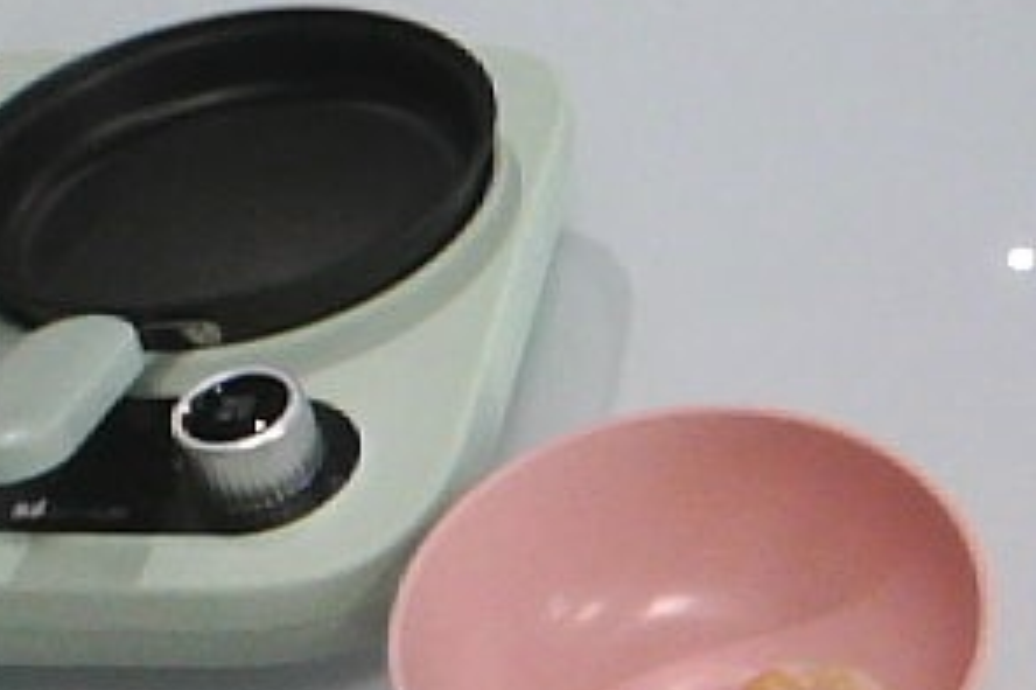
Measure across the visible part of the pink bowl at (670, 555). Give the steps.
Real size ≈ 12.6 cm
Opposite edges: (390, 658), (978, 658)
Size in the image = 978 - 390 = 588 px
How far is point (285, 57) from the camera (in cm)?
56.9
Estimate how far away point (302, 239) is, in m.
0.508
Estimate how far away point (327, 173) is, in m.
0.537
